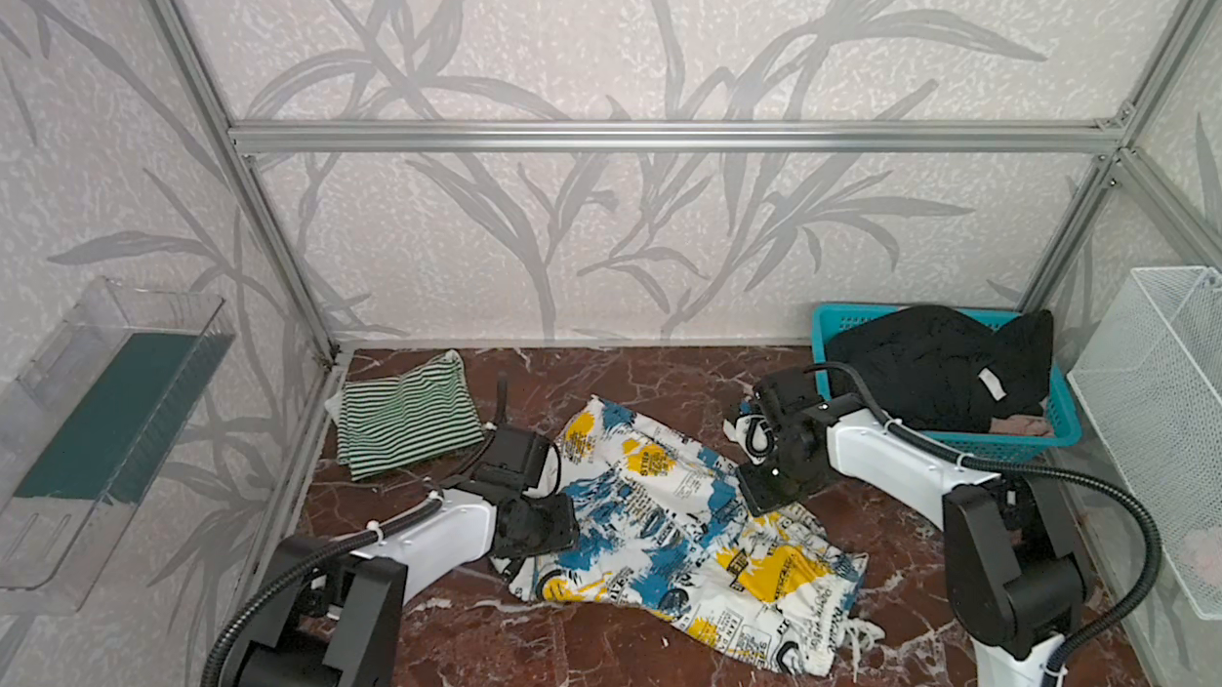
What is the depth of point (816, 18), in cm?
87.9
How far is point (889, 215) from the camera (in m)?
1.096
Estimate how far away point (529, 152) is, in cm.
101.1
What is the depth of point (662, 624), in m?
0.900
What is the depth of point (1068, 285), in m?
1.137
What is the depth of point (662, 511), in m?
0.990
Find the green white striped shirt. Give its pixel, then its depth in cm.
(387, 422), 110.3 cm
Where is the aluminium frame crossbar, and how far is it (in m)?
(248, 136), 0.957 m
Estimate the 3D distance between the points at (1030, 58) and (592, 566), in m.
0.859
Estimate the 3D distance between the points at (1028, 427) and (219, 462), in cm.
113.5
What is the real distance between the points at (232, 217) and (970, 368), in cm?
108.8
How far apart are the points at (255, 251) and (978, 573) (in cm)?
104.3
